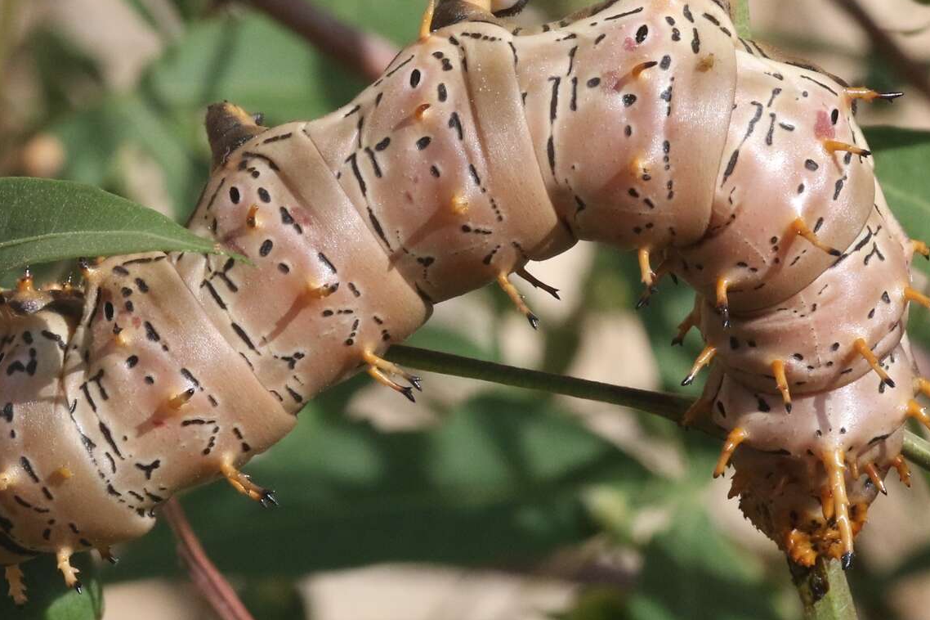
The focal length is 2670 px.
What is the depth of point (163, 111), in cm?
26.9
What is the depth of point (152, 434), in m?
0.177
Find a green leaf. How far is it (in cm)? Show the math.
Pixel: (409, 492)
Edges: (132, 547), (635, 462)
Span in pixels = √((635 − 132)² + (547 − 462)²) = 510 px
True span ≈ 4.8 cm
Distance from the camera = focal length × true span / span in pixels = 2670 × 4.8 / 510 = 25.1 cm
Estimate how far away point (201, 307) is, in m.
0.178
